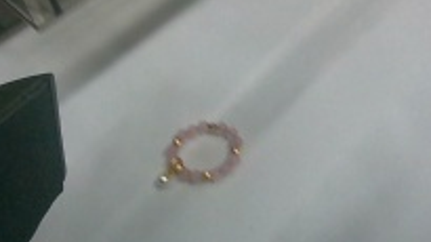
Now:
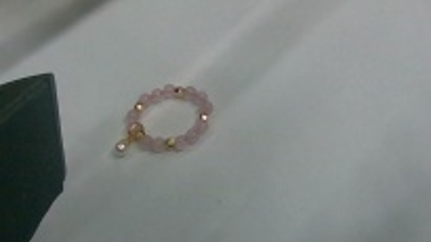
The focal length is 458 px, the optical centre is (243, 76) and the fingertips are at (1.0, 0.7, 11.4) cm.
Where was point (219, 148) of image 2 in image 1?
[250, 179]
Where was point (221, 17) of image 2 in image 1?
[247, 56]
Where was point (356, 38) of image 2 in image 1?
[370, 73]
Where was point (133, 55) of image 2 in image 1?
[169, 93]
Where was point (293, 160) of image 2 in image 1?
[315, 189]
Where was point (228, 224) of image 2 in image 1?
out of view
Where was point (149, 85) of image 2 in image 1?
[185, 121]
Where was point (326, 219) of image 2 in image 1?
[345, 240]
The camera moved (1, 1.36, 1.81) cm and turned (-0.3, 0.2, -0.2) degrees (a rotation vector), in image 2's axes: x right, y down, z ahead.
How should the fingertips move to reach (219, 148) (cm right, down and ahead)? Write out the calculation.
Match in image 1: (250, 179)
Lens distortion: small
Corrected for the turn = (250, 179) rotated by (0.3, -0.2, 0.2) degrees = (248, 176)
Parallax in x = 248 − 219 = 29 px
Pixels from centre = 248 − 243 = 5 px
Depth = (focal length × move right − pixels from centre × move ahead) / parallax = (458 × 1 − 5 × 1.81) / 29 = (458 − 9.05) / 29 = 448.95 / 29 = 15.5 cm
Right of the camera = (x − centre x) × depth / focal length = (219 − 243) × 15.5 / 458 = -0.8 cm
Down from the camera = (y − centre y) × depth / focal length = (148 − 76) × 15.5 / 458 = 2.4 cm
Offset = (right, down, depth) − fingertips = (-0.8, 2.4, 15.5) − (1.0, 0.7, 11.4) = (-1.8, 1.7, 4.1) cm
Between the fingers? no
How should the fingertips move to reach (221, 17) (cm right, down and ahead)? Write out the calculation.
Match in image 1: (247, 56)
Lens distortion: small
Corrected for the turn = (247, 56) rotated by (0.3, -0.2, 0.2) degrees = (245, 54)
Parallax in y = 54 − 17 = 37 px
Pixels from centre = 54 − 76 = -22 px
Depth = (focal length × move down − pixels from centre × move ahead) / parallax = (458 × 1.36 − (-22) × 1.81) / 37 = (622.88 − (-39.82)) / 37 = 662.7 / 37 = 17.9 cm
Right of the camera = (x − centre x) × depth / focal length = (221 − 243) × 17.9 / 458 = -0.9 cm
Down from the camera = (y − centre y) × depth / focal length = (17 − 76) × 17.9 / 458 = -2.3 cm
Offset = (right, down, depth) − fingertips = (-0.9, -2.3, 17.9) − (1.0, 0.7, 11.4) = (-1.9, -3.0, 6.5) cm
Between the fingers? no
